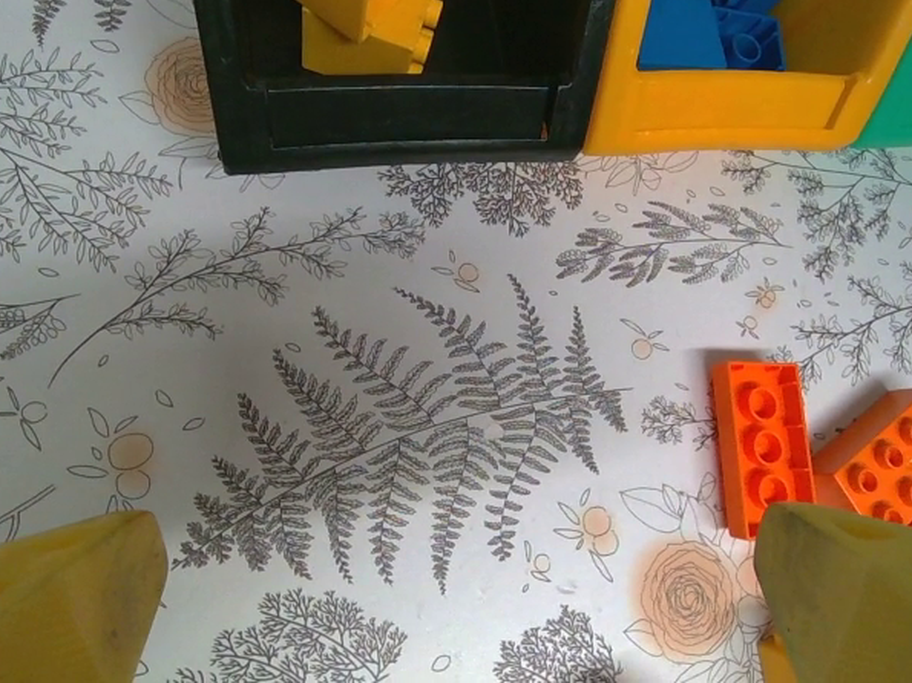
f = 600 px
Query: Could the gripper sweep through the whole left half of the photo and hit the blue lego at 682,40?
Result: no
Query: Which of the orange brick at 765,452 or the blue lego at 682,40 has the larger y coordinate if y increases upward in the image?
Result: the blue lego
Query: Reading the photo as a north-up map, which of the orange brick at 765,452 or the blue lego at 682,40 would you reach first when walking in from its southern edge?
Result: the orange brick
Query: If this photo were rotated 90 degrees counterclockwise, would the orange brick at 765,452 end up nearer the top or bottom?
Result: top
